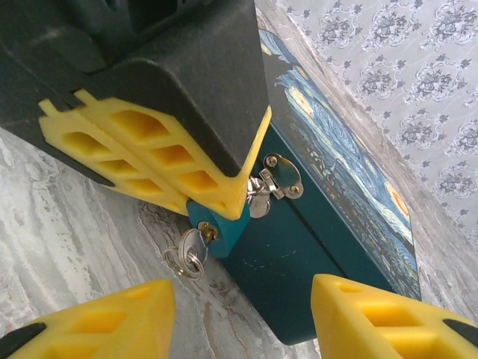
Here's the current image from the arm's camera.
> what sideways move puts the gripper in line with the silver key at (x=193, y=245)? Measure in centimetres. Use signs: + is right.
-1.7
> Compute the displacement from the fingertips to the starry-night box at (x=328, y=217) in the end-effector frame. Measure in centimetres. Use signs: + is right and down and forward.
[3.8, -0.2, 3.9]
> What's the lateral misalignment of the metal hasp at (x=279, y=178) relative to the jaws? Measure in centimetres. Use signs: + is right.
1.7
> Approach-axis distance from fingertips to the metal hasp at (x=279, y=178), please. Measure in centimetres.
5.0
> How far in front of the tool tip does the small teal-blue padlock at (x=222, y=226) sit along the approach axis, ignoring sideways offset? Measure in centimetres.
1.6
> How much does the wrist need to advance for the fingertips to be even with the silver key at (x=193, y=245)? Measure in centimetres.
0.9
